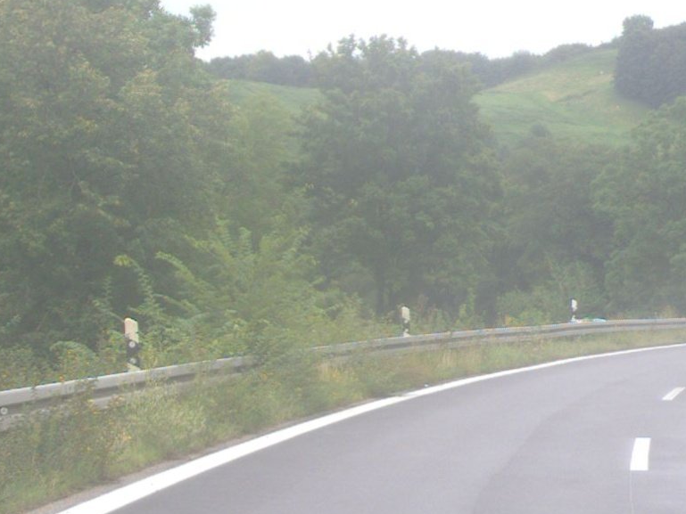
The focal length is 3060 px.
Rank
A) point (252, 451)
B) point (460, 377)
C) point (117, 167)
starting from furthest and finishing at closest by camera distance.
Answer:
point (117, 167)
point (460, 377)
point (252, 451)

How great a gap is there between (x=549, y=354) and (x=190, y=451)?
33.9 metres

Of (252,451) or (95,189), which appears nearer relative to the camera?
(252,451)

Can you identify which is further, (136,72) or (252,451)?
(136,72)

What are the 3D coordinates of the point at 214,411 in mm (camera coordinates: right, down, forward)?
(-1192, 1421, 28393)

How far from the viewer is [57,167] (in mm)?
55969

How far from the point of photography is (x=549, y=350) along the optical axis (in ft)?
210

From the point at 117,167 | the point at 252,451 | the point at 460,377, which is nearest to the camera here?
the point at 252,451

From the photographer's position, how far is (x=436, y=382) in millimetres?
44447

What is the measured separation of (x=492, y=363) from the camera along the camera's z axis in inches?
2081

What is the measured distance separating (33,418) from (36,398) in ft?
0.70

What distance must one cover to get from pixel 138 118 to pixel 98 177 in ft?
4.48

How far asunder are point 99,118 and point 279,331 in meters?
18.2

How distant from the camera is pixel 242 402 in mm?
29546

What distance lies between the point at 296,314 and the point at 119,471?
1408cm

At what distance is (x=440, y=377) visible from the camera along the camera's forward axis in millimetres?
46720

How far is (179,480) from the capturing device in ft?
75.5

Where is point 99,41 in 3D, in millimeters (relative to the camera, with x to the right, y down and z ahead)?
(-4495, -3963, 56821)

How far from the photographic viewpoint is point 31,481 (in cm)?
2074

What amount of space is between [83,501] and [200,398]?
6881mm

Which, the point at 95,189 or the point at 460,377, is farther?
the point at 95,189

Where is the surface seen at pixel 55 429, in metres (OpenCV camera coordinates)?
(-2.11, 1.26, 22.57)

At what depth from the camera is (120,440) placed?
23895mm
